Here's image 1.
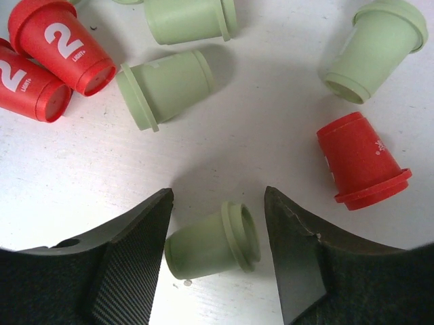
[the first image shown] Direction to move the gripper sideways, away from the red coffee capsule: left.
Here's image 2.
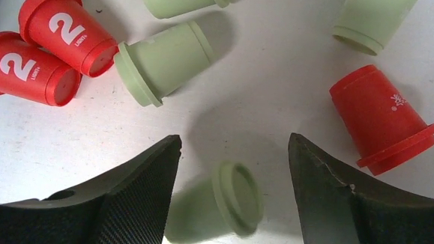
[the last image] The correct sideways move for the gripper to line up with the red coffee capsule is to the left.
